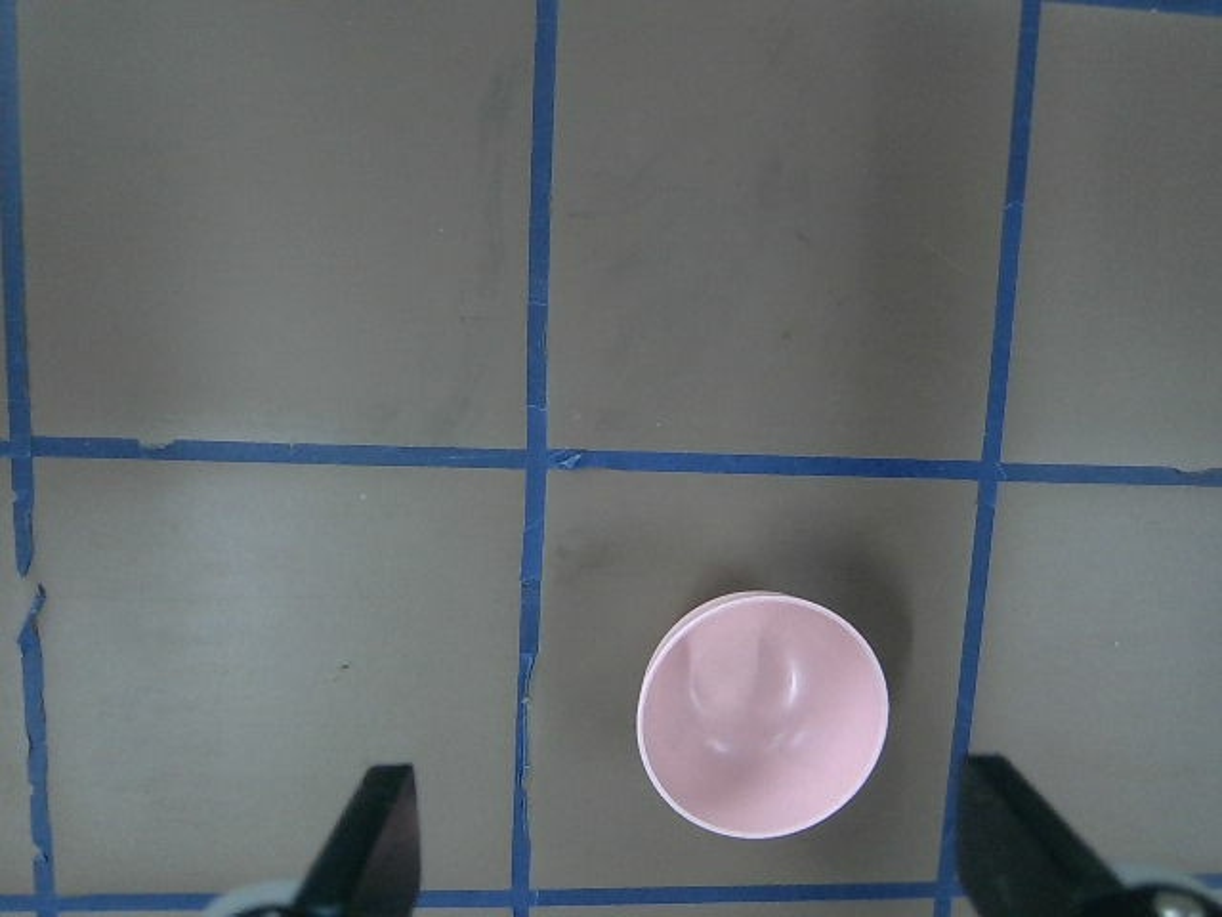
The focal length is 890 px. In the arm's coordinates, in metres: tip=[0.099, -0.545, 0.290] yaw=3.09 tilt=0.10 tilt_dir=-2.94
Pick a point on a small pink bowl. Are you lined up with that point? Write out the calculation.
Small pink bowl: at (760, 711)
Where the gripper would land: (591, 531)
Offset right in the picture ≈ 0.086 m
Offset up in the picture ≈ -0.100 m
Picture right, in the arm's axes = (cos(yaw), sin(yaw)) = (cos(3.09), sin(3.09)) = (-0.999, 0.052)
Picture up, in the arm's axes = (-sin(yaw), cos(yaw)) = (-0.052, -0.999)
Move = offset right · picture right + offset up · picture up = 0.086 · (-0.999, 0.052) + (-0.100) · (-0.052, -0.999) = (-0.081, 0.104) m
Goal = tip + move = (0.099, -0.545) + (-0.081, 0.104) = (0.018, -0.441) m
Length of the move = √((-0.081)² + 0.104²) = 0.132 m
Lined up (within 0.02 m)? 0.132 ≥ 0.02, so no
